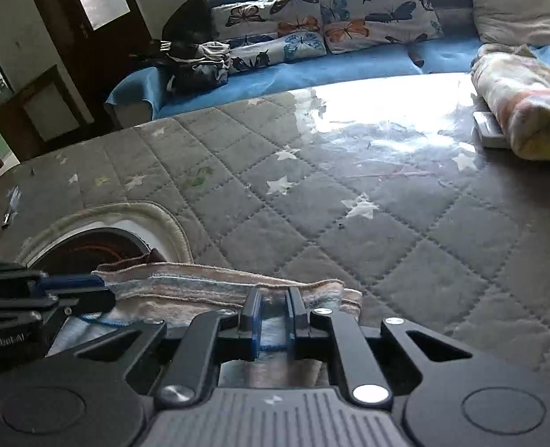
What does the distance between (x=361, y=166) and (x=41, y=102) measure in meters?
3.329

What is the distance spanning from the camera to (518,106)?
0.201 m

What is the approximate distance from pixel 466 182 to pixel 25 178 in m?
0.740

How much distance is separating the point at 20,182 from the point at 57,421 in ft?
2.317

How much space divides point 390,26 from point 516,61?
1402 millimetres

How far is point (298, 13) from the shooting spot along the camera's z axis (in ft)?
4.846

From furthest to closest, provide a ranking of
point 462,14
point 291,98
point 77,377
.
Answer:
1. point 462,14
2. point 291,98
3. point 77,377

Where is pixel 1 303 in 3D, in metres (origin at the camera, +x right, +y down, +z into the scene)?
(-0.168, 0.050, 0.147)

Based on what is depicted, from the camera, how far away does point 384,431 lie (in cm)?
5.0

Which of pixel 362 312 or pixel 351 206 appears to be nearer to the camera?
pixel 362 312

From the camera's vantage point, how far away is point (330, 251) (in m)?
0.219

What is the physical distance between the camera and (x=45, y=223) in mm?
374

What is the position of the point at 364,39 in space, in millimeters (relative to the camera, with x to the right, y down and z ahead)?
(440, -896, 1399)

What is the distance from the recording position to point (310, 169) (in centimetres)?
28.9

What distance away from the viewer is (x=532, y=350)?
0.131 metres

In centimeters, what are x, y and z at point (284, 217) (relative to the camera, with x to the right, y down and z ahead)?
(0.7, -0.4, 25.3)

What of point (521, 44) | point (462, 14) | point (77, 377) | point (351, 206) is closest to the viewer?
point (77, 377)

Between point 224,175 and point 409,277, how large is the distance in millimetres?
201

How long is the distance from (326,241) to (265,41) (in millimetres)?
1643

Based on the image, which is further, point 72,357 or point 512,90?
point 512,90

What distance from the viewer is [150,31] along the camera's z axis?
75.28 inches

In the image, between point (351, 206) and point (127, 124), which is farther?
point (127, 124)

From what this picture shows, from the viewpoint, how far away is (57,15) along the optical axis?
1931 mm
